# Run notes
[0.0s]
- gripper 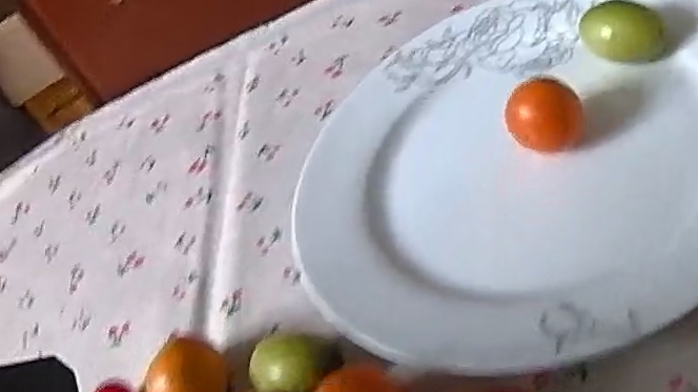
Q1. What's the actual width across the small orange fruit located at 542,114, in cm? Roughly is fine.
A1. roughly 3 centimeters

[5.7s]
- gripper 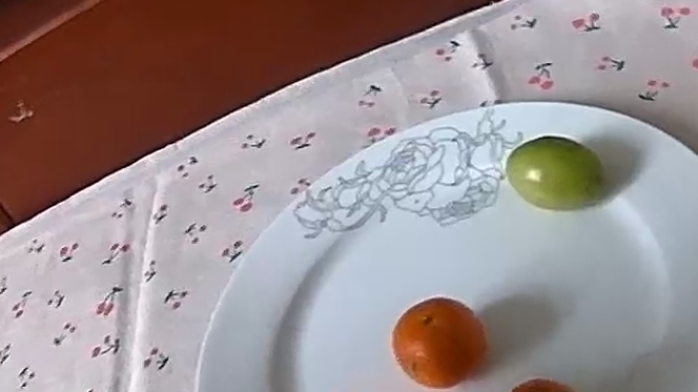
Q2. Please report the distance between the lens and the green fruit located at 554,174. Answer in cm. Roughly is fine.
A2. roughly 28 centimeters

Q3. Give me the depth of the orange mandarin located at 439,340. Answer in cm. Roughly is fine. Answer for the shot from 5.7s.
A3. roughly 25 centimeters

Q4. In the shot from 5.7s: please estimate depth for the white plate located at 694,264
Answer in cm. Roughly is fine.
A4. roughly 25 centimeters

